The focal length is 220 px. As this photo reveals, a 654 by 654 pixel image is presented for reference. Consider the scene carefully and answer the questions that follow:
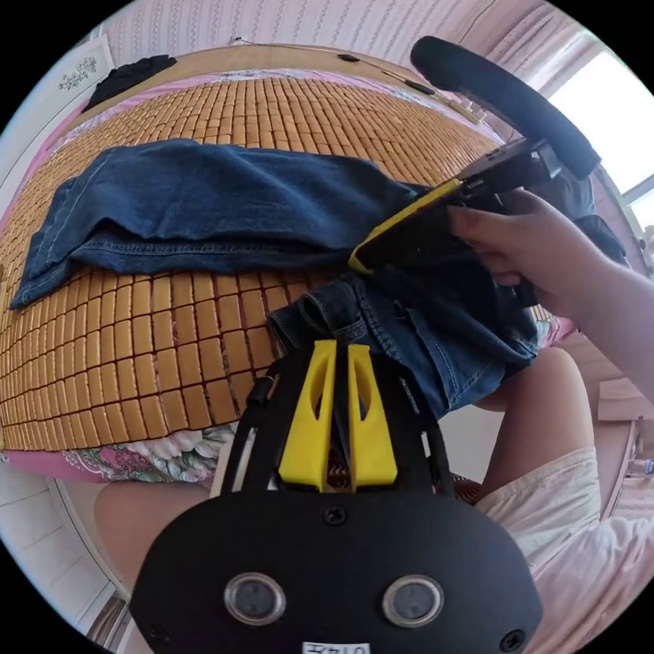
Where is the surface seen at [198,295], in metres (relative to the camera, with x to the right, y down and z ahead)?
(-0.144, -0.036, 0.224)

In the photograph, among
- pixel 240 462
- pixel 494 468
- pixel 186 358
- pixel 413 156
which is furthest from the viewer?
pixel 413 156

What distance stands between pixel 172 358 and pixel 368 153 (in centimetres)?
48.8

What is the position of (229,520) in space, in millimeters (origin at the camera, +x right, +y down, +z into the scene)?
(-26, 49, 41)

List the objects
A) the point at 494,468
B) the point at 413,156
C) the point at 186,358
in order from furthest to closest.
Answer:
the point at 413,156, the point at 494,468, the point at 186,358

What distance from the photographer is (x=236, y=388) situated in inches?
8.17

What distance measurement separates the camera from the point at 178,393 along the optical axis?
19.3cm

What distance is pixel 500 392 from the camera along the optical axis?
1.194 ft

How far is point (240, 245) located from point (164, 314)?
114mm

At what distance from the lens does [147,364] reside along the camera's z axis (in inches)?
7.58

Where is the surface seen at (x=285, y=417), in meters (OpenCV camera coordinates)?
(-0.016, 0.033, 0.076)

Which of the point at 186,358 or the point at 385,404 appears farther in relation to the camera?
the point at 186,358

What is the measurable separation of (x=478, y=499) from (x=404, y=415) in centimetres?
39.1

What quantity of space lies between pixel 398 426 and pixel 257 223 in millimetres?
241

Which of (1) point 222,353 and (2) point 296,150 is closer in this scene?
(1) point 222,353

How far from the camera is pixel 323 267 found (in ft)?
0.825

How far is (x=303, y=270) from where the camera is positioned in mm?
250

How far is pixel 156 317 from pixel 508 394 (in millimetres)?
592

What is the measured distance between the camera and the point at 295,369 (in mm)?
98

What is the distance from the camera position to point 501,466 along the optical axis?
25.4 centimetres

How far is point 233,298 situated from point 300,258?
0.281 feet

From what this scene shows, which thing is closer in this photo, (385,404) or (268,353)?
(385,404)

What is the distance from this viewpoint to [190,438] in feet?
0.613
